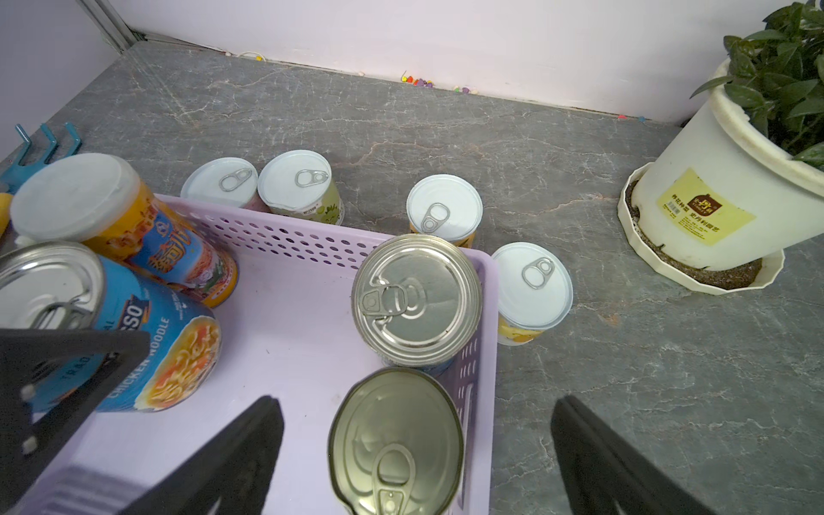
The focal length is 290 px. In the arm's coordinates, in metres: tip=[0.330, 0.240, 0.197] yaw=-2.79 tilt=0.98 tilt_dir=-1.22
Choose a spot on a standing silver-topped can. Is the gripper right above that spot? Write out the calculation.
Standing silver-topped can: at (398, 440)
Spot straight below the gripper: (415, 420)
Error right in the image ≈ -0.010 m
Error up in the image ≈ -0.009 m
Image right, in the arm's axes = (cos(yaw), sin(yaw)) = (cos(-2.79), sin(-2.79)) = (-0.939, -0.344)
Image up, in the arm's axes = (-sin(yaw), cos(yaw)) = (0.344, -0.939)
Move = error right × image right + error up × image up = -0.010 × (-0.939, -0.344) + (-0.009) × (0.344, -0.939) = (0.006, 0.012) m
New position = tip + move = (0.330, 0.240) + (0.006, 0.012) = (0.336, 0.252) m
Length of the move = √(0.006² + 0.012²) = 0.013 m
Lined up (within 0.02 m)? 0.013 < 0.02, so yes
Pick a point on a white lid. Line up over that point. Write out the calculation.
White lid: at (77, 197)
Spot straight below the gripper: (415, 420)
Error right in the image ≈ -0.214 m
Error up in the image ≈ 0.113 m
Image right, in the arm's axes = (cos(yaw), sin(yaw)) = (cos(-2.79), sin(-2.79)) = (-0.939, -0.344)
Image up, in the arm's axes = (-sin(yaw), cos(yaw)) = (0.344, -0.939)
Move = error right × image right + error up × image up = -0.214 × (-0.939, -0.344) + 0.113 × (0.344, -0.939) = (0.240, -0.032) m
New position = tip + move = (0.330, 0.240) + (0.240, -0.032) = (0.570, 0.208) m
Length of the move = √(0.240² + (-0.032)²) = 0.242 m
Lined up already (within 0.02 m)? 0.242 ≥ 0.02, so no
